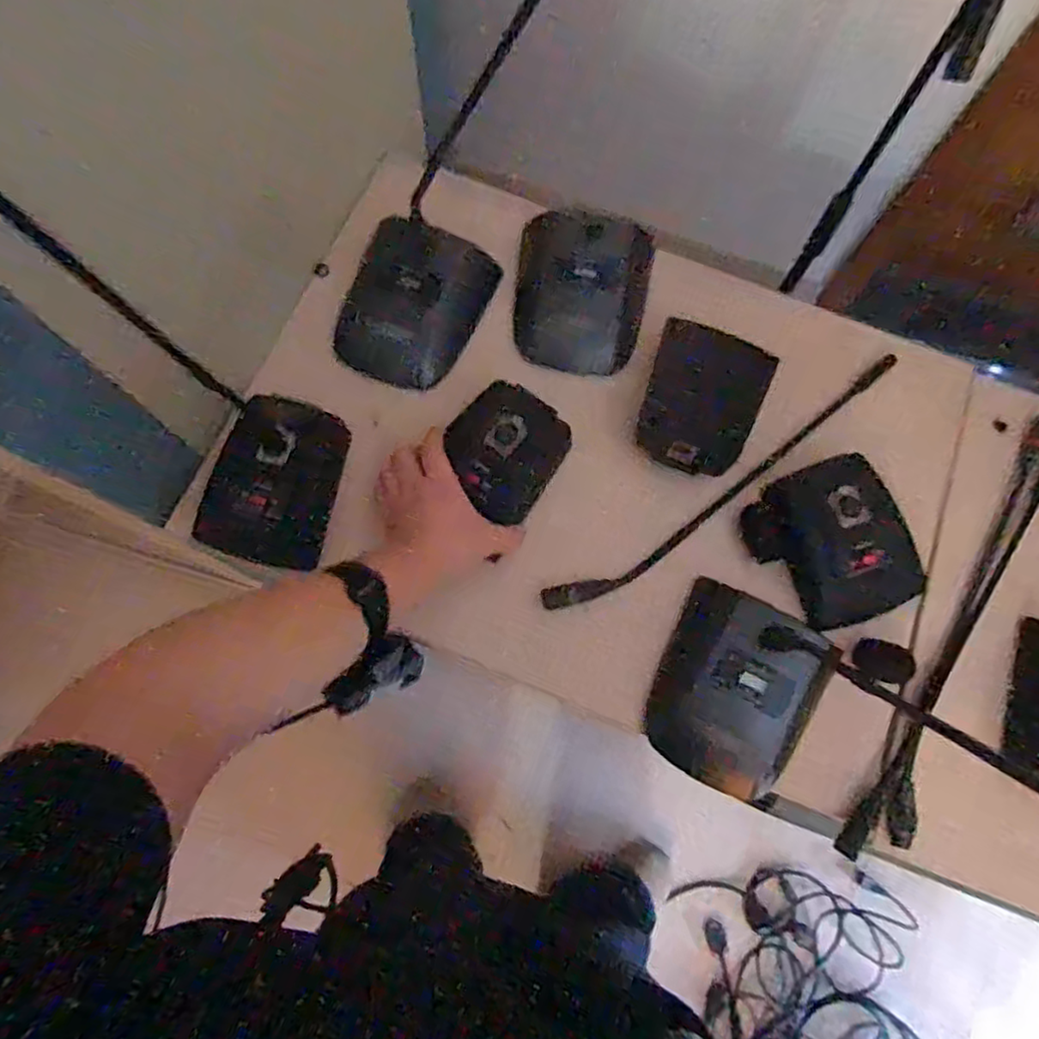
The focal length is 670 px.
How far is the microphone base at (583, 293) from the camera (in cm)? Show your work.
Endpoints: (583, 210), (583, 376)
Physical span ≈ 15.2 cm
Span in pixels = 376 - 210 = 166 px
Distance = focal length * physical span / span in pixels = 670 * 15.2 / 166 = 61.3 cm
